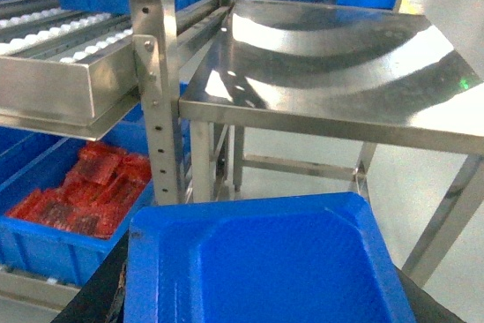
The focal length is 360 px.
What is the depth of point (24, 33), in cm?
79.9
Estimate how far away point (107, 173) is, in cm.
102.8
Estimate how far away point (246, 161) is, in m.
1.437
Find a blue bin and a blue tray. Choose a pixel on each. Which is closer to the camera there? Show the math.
Blue bin: pixel (288, 273), depth ≈ 6.4 cm
Blue tray: pixel (65, 256), depth ≈ 75.8 cm
Depths: 6.4 < 75.8
Closer to the camera: blue bin
